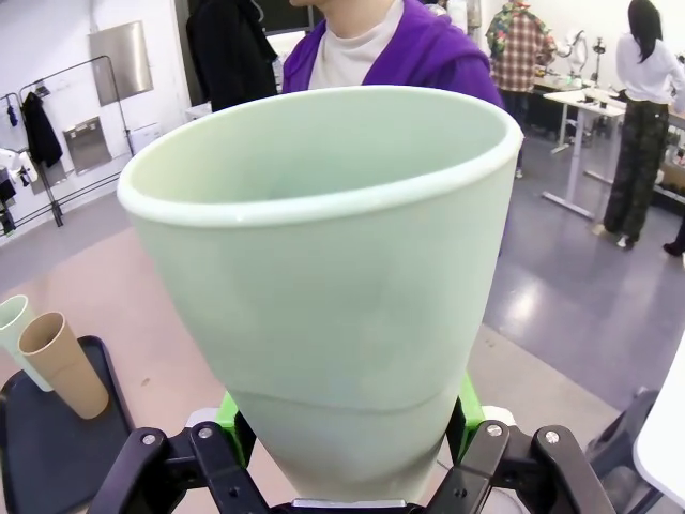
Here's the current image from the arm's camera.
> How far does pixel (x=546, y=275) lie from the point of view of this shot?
2.112 metres, roughly.
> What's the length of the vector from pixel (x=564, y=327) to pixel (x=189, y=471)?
~2.040 metres
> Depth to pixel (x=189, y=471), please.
Around 0.091 metres.
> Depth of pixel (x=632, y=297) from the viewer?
Close to 1.862 metres.
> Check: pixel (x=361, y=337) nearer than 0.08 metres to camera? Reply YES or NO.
YES
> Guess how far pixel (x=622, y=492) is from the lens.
Close to 0.897 metres.
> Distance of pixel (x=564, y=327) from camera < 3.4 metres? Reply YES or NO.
YES
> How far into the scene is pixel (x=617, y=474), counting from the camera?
0.952 metres, roughly.
